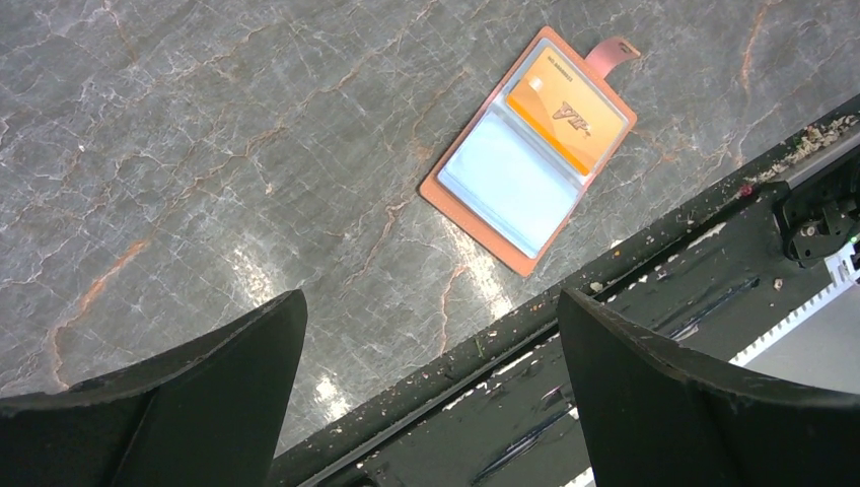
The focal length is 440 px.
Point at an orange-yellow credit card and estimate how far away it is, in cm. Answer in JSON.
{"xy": [554, 98], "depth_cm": 32.2}
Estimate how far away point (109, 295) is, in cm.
26.6
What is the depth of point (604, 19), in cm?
33.8
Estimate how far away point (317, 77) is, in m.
0.288
